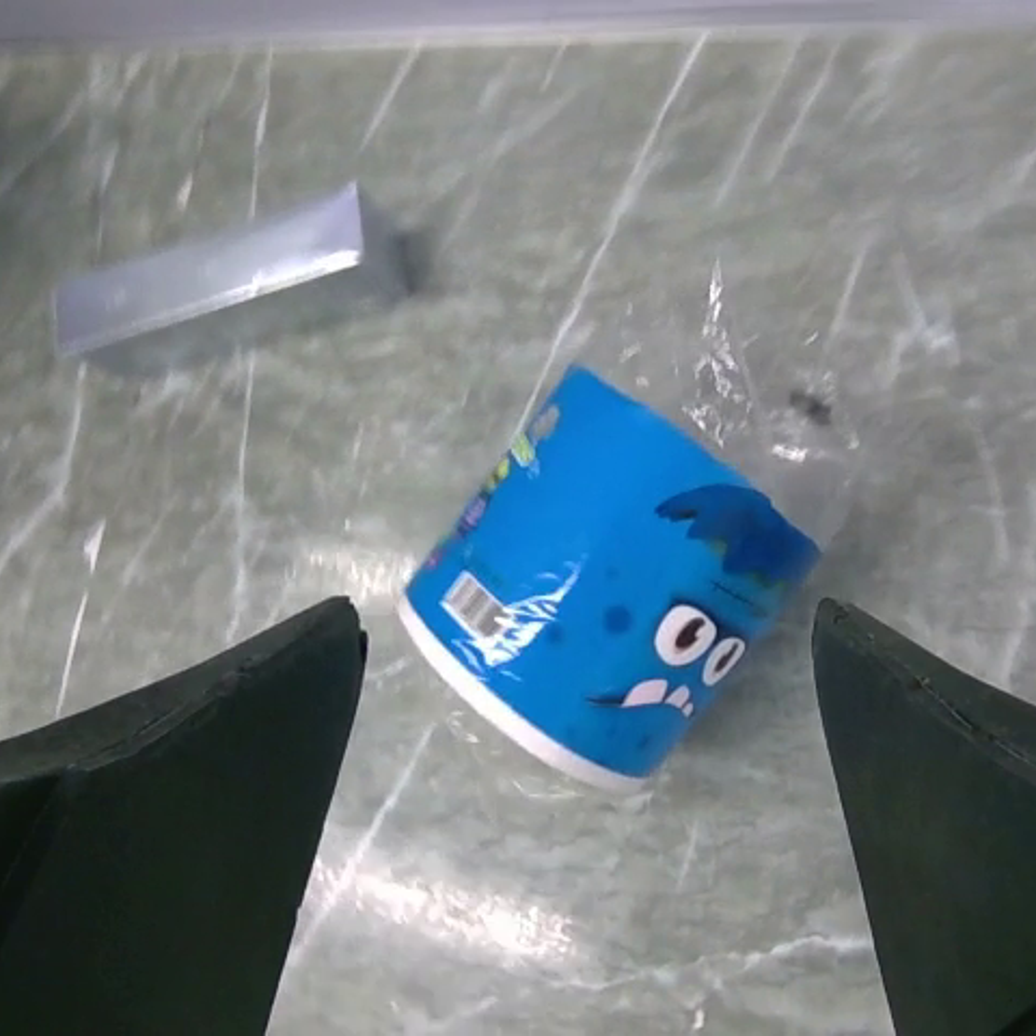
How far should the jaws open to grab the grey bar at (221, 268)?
about 54 mm
